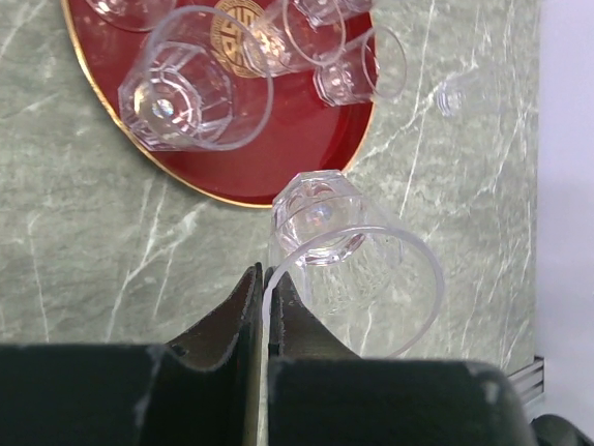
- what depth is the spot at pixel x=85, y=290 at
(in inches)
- About 11.0 in
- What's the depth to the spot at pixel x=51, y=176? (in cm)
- About 26.6 cm
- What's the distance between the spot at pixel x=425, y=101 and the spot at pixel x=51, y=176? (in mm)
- About 451 mm
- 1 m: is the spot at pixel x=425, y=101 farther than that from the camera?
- No
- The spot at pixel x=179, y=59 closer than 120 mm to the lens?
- No
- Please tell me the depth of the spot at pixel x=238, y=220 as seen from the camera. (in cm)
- About 35.9 cm
